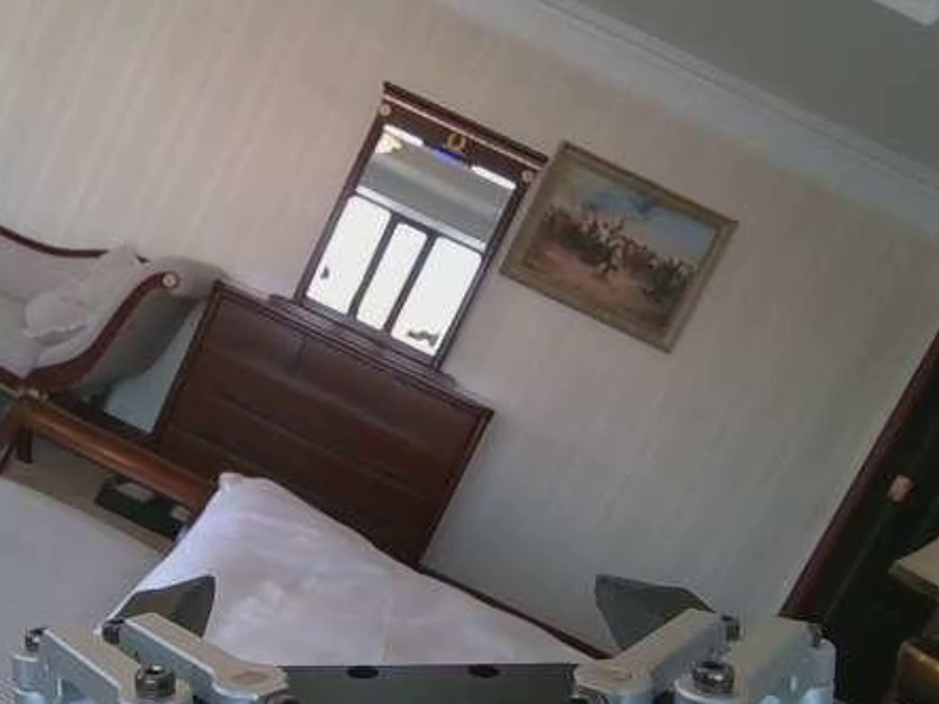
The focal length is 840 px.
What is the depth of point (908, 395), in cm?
327.7
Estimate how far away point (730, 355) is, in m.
3.413
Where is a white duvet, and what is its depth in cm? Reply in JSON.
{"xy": [308, 596], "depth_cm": 124.7}
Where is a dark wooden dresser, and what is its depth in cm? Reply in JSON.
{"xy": [280, 395], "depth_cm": 307.3}
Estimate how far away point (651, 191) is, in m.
3.355
